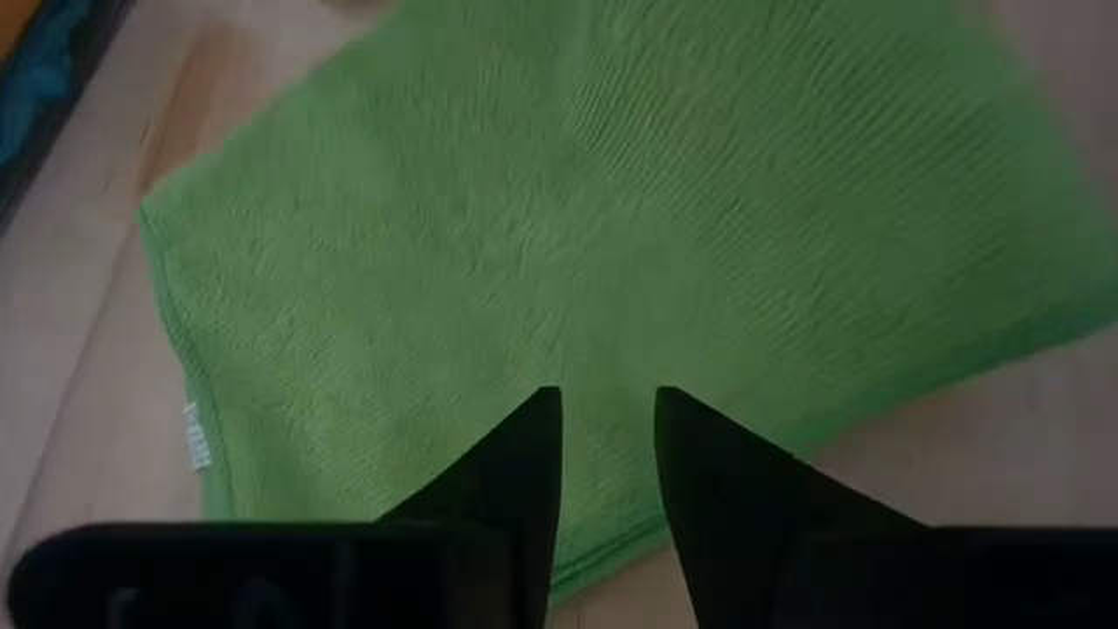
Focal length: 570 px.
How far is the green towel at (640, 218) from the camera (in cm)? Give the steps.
Physical size ≈ 24.7 cm
Endpoints: (208, 438), (990, 42)
Size in pixels = √((990 − 208)² + (438 − 42)²) = 877 px
Depth = focal length × physical size ÷ size in pixels = 570 × 24.7 ÷ 877 = 16.1 cm
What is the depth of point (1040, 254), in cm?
12.7
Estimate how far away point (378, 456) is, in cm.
16.0
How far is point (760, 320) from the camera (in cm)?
14.1
